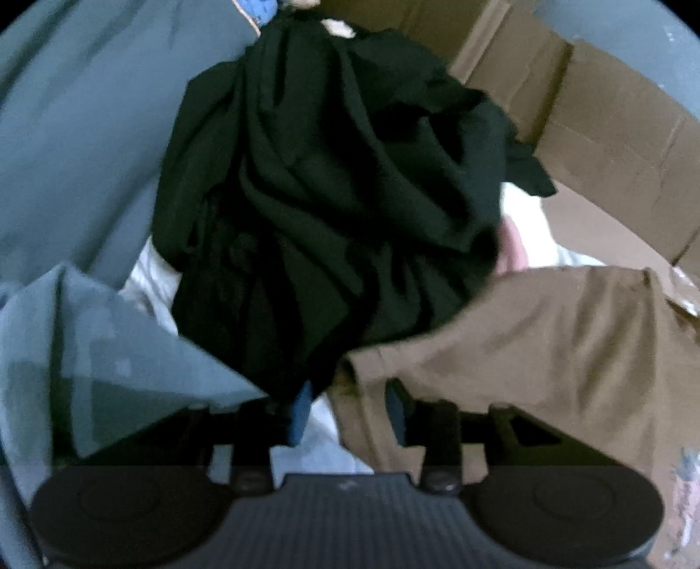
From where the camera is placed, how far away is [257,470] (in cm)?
6.4

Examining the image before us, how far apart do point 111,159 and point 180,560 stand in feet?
0.695

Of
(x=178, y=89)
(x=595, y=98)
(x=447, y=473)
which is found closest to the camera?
(x=447, y=473)

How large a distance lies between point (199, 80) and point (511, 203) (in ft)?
0.957

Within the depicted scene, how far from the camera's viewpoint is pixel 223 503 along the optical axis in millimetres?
51

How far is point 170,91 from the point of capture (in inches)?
6.26

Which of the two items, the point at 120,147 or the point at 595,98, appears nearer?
the point at 120,147

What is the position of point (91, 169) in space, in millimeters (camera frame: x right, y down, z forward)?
(-158, -83, 136)

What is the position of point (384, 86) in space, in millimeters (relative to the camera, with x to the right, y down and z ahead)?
(24, -164, 201)

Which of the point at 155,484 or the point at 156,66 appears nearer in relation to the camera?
the point at 155,484

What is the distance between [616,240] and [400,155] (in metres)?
0.425

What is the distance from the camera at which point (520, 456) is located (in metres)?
0.066

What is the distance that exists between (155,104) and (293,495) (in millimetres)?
230

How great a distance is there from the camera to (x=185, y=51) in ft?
0.496

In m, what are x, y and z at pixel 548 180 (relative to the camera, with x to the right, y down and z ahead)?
(0.279, -0.181, 0.378)

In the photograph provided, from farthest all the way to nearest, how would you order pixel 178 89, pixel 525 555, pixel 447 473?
pixel 178 89, pixel 447 473, pixel 525 555

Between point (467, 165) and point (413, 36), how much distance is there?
1.218 ft

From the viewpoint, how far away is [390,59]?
0.679ft

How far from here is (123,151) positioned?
0.152 metres

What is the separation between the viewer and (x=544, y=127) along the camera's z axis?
39.8 centimetres

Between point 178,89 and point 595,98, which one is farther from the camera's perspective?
point 595,98

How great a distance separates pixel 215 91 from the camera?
18.2cm

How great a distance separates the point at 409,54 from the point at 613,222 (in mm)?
431
